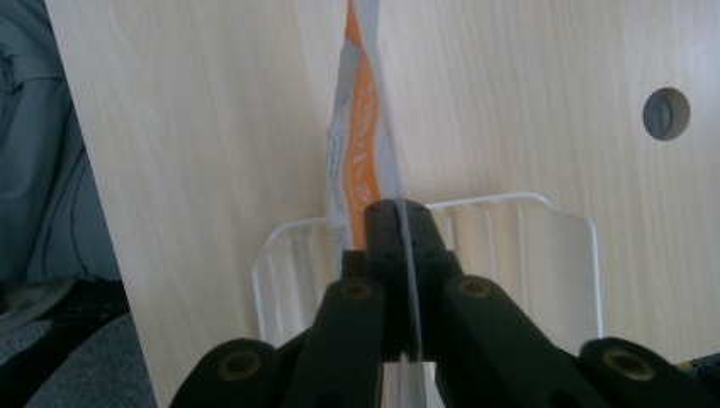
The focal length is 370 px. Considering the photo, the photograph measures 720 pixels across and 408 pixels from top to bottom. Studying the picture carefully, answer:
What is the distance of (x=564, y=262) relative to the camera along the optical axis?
280 millimetres

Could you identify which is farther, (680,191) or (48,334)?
(48,334)

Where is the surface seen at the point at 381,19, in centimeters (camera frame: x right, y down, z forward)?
(1.9, -15.6, 31.2)

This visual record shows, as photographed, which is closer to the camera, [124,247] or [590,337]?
[590,337]

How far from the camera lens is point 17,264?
1.167ft

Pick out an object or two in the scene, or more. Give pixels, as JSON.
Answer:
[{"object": "bag", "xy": [360, 136]}]

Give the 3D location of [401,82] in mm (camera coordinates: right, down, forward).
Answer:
(37, -105, 319)

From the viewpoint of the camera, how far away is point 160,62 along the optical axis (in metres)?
0.299

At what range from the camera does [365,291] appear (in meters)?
0.074

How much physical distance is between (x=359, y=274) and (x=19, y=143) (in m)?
0.385

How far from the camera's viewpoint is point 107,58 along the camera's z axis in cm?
29.4

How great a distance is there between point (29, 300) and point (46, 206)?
0.480 ft

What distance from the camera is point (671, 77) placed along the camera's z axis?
34.3 cm

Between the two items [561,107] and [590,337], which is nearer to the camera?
[590,337]

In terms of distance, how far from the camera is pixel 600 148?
1.128ft

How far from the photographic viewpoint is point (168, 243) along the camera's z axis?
31.2 centimetres

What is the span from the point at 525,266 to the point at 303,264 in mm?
193

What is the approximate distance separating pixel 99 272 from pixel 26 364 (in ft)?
0.570
